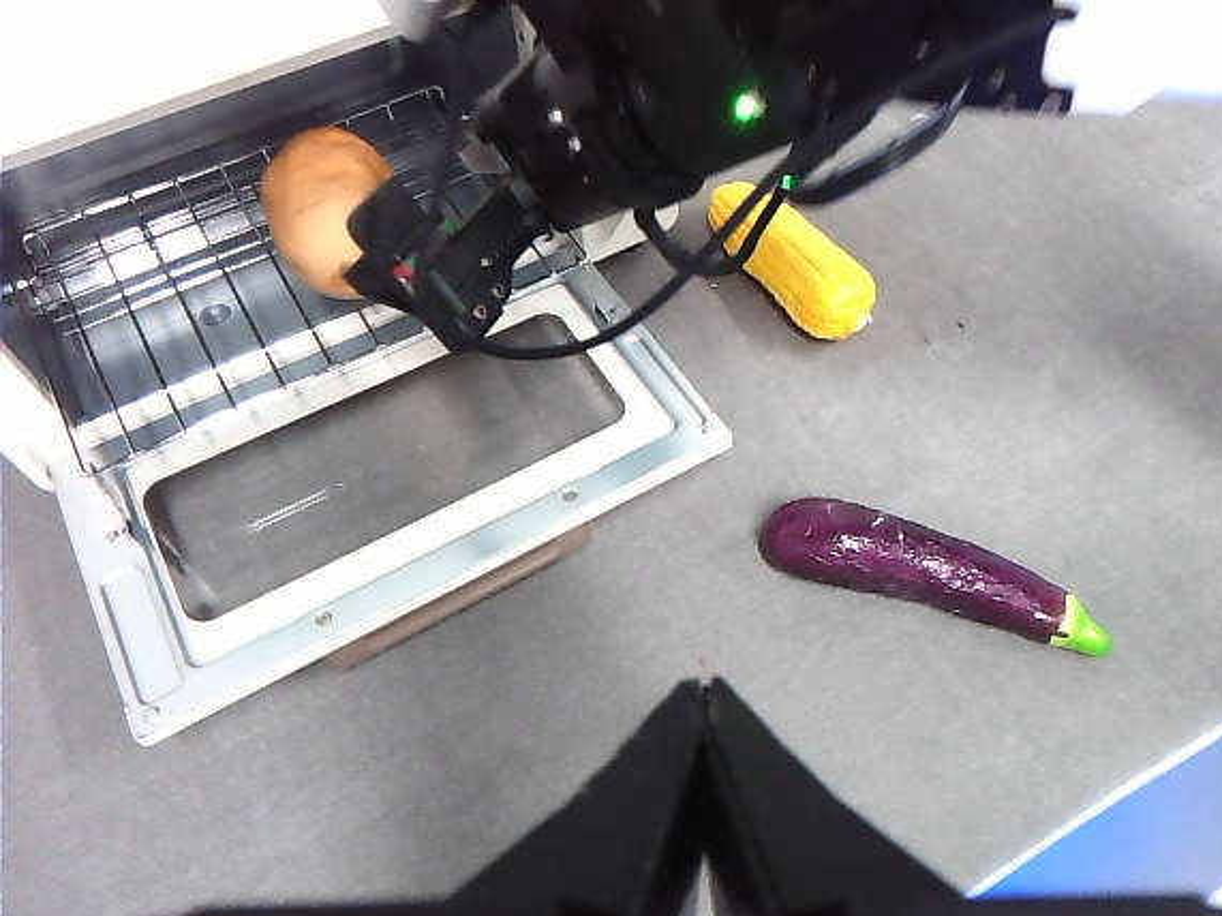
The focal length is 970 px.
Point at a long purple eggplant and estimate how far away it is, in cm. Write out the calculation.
Location: (844, 544)
Opposite edges: (766, 523), (1086, 610)
Span in pixels = sqrt((1086 - 766)**2 + (610 - 523)**2) = 332 px
True span ~ 15.6 cm
Distance = focal length * true span / span in pixels = 970 * 15.6 / 332 = 45.6 cm
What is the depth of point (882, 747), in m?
0.448
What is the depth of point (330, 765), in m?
0.444
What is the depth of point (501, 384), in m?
0.552
